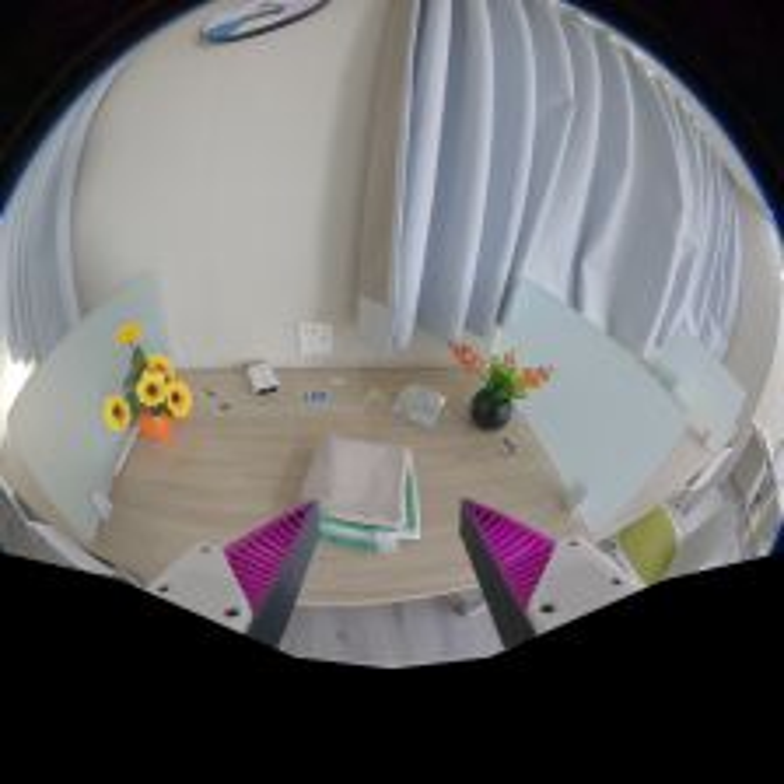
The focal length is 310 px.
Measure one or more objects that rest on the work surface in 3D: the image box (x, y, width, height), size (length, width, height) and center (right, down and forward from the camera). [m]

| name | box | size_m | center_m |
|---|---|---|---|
| folded towel | [301, 434, 109, 94] | [0.185, 0.180, 0.030] | [-0.062, 0.164, 0.542] |

